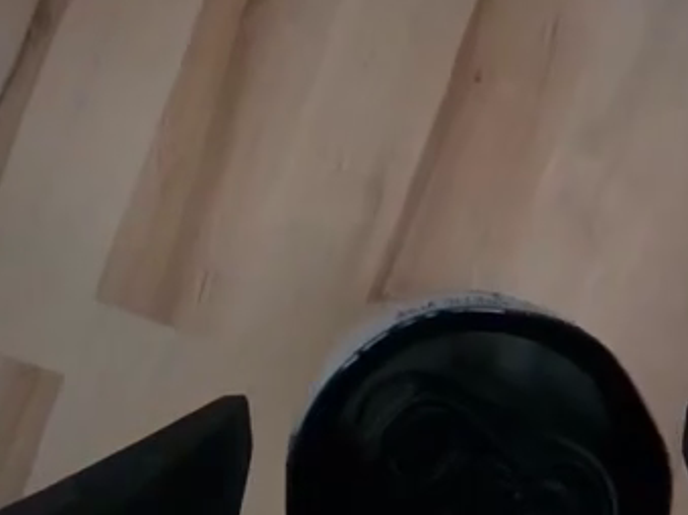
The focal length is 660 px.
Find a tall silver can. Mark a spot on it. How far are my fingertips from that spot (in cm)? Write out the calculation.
Where the fingertips would meet: pixel (483, 433), depth: about 11.0 cm
Tall silver can: pixel (477, 479), depth: about 9.3 cm
Ahead = object depth - fingertip depth = 9.3 - 11.0 = -1.7 cm
Right of the fingertips: about -0.2 cm
Down from the fingertips: about 0.4 cm
Distance = sqrt(ahead^2 + right^2 + down^2) = sqrt((-1.7)^2 + (-0.2)^2 + 0.4^2) = 1.8 cm
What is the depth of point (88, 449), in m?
0.24
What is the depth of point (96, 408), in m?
0.24
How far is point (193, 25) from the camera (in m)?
0.24
